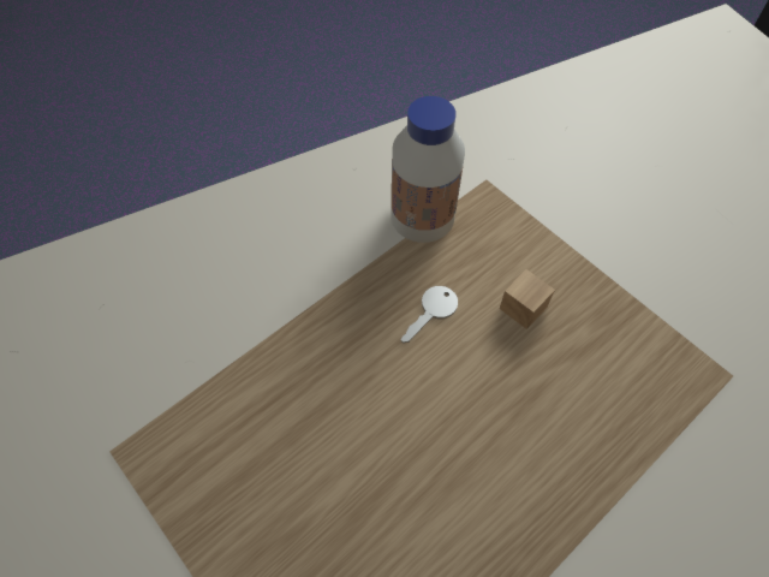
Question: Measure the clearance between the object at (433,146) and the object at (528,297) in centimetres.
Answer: 6.8 centimetres.

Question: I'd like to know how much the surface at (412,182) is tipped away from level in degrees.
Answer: 90°.

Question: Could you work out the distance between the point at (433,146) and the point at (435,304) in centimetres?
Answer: 10.8 centimetres.

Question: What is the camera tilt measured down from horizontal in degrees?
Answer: 58°.

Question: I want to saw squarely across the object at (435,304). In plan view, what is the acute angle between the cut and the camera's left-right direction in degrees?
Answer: 24°.

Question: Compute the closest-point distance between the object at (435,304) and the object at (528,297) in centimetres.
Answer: 2.9 centimetres.

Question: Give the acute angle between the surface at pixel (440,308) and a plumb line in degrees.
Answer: 90°.

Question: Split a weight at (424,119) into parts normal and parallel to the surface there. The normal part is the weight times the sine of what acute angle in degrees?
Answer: 90°.

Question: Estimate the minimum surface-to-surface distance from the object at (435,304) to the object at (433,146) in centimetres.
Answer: 4.0 centimetres.

